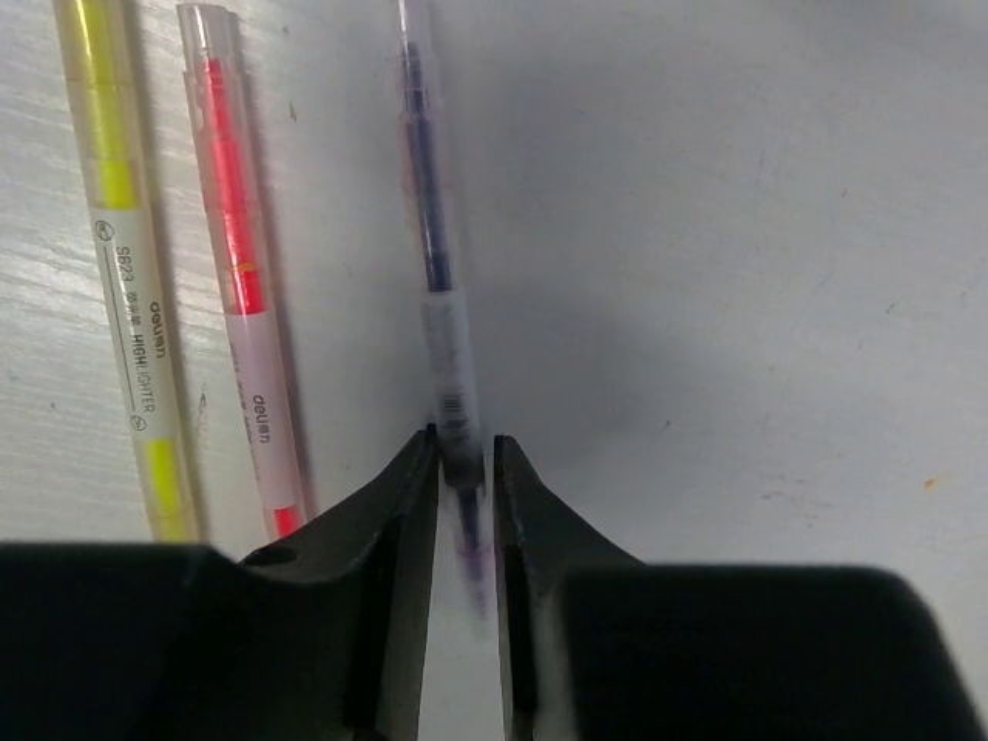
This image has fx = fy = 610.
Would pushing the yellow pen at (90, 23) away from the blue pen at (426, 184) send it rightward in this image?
no
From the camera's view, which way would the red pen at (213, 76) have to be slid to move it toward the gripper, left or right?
right
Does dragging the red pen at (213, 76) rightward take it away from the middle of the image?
no
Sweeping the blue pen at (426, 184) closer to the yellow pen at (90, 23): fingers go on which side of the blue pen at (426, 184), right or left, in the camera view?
right
